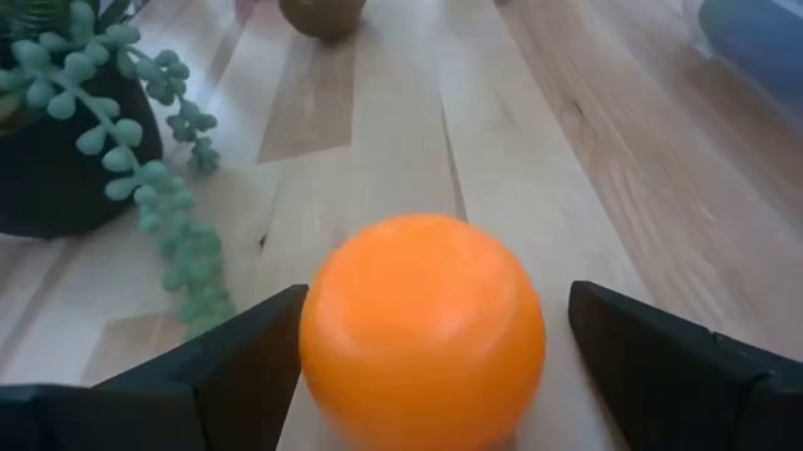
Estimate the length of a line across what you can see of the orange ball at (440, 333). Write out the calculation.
Physical size: about 5.1 cm
Edge pixels: (300, 333), (543, 333)
Size in the image = 543 - 300 = 243 px
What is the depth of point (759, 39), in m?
0.137
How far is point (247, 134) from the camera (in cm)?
20.8
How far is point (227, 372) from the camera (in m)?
0.066
